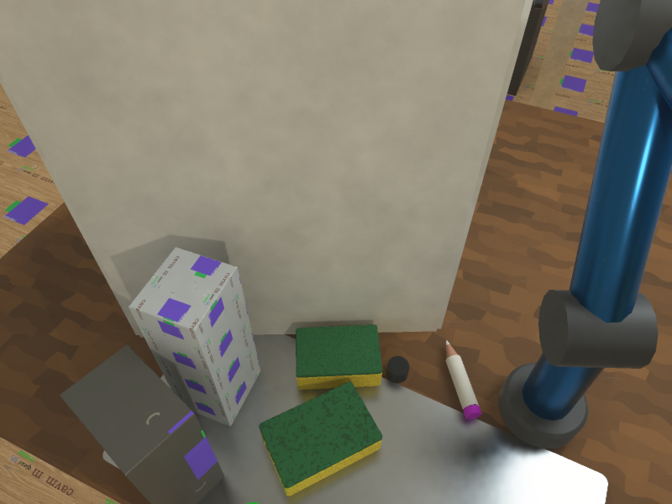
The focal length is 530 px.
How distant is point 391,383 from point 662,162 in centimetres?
37.5

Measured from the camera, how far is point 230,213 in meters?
0.51

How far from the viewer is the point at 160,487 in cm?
46.9

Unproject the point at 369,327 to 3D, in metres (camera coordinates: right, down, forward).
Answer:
(0.040, 0.092, 0.645)

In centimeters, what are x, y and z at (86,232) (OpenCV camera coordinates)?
(-24.9, -2.0, 52.9)

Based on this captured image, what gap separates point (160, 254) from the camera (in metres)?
0.56

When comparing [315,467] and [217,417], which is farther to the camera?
[217,417]

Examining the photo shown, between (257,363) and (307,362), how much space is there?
61 mm

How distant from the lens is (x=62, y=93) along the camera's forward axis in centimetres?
41.0

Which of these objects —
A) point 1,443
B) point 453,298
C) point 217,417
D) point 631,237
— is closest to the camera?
point 631,237

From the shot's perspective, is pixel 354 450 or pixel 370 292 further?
pixel 370 292

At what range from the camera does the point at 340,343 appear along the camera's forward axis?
24.81 inches

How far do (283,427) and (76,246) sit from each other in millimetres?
436

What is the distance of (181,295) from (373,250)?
20.3 centimetres

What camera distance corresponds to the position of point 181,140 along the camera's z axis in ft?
1.47

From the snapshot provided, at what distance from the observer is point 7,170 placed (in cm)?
213.0

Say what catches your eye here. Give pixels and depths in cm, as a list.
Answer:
- sponge [320, 438]: 56.1 cm
- box [145, 430]: 43.6 cm
- marker [462, 384]: 61.7 cm

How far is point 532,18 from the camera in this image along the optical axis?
220.3 centimetres
